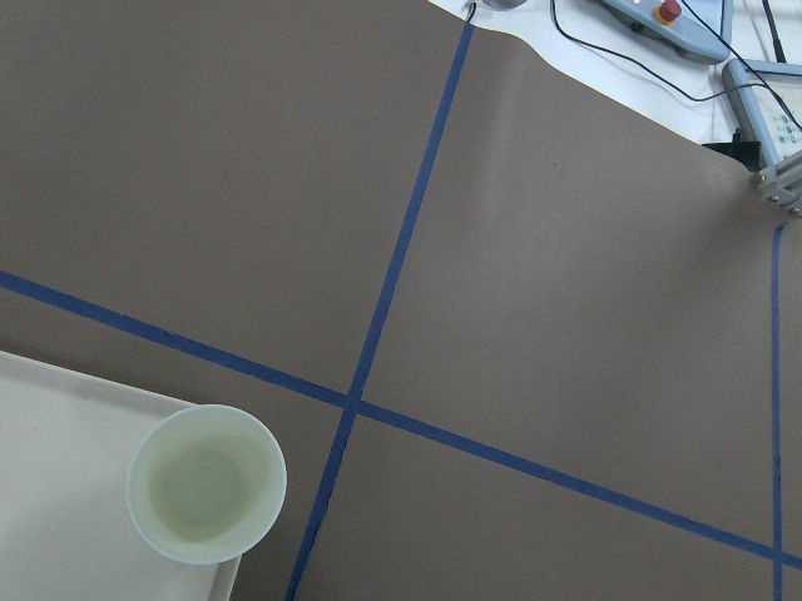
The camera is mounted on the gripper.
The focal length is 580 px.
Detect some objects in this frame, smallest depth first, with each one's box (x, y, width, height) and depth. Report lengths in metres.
1. white tray: [0, 352, 239, 249]; 0.345 m
2. pale green cup: [127, 406, 160, 159]; 0.362 m

